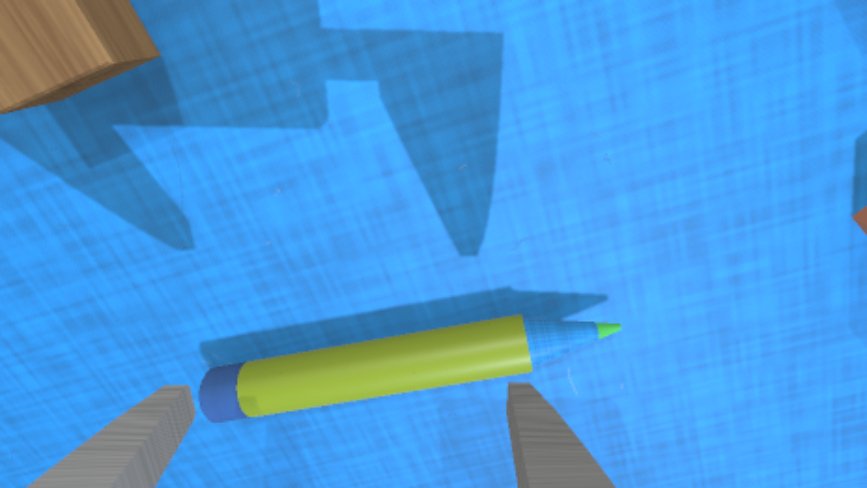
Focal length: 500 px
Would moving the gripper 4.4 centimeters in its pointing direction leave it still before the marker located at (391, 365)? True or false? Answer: False
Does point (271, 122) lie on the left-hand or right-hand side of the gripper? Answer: Left for point (271, 122).
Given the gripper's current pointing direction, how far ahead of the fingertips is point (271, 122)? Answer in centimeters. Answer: Still 4.2 centimeters.
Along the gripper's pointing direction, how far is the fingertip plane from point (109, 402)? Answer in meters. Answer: Point (109, 402) is 0.046 meters ahead.
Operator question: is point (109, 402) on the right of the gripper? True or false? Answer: False
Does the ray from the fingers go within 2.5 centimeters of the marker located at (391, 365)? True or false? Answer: True
